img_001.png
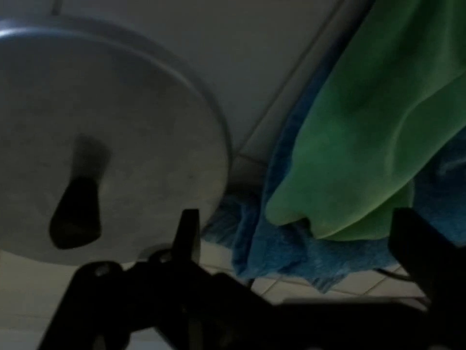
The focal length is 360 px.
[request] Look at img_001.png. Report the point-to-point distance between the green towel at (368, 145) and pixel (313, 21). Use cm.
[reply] 6.6
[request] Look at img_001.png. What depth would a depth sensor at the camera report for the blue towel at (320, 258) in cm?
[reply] 21.4
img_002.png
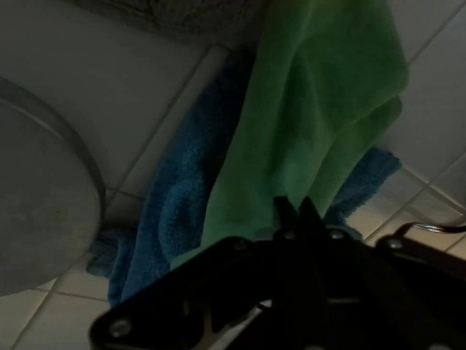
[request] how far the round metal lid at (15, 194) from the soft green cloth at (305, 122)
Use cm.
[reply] 15.3
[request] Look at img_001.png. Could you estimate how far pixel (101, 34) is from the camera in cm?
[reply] 14.0
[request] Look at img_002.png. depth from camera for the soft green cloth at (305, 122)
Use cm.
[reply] 16.8
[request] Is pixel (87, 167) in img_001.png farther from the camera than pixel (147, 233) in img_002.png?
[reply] no
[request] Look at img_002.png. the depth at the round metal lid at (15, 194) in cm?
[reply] 18.5
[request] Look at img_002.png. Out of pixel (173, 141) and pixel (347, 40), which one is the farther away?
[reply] pixel (173, 141)
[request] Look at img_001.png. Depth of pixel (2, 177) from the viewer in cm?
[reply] 17.6
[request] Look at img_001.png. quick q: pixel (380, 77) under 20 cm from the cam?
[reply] yes
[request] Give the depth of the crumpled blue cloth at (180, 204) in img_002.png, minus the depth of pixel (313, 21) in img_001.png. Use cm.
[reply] 4.5
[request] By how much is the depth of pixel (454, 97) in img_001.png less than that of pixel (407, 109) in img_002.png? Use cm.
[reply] 6.1
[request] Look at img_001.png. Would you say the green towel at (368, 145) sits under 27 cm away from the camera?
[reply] yes
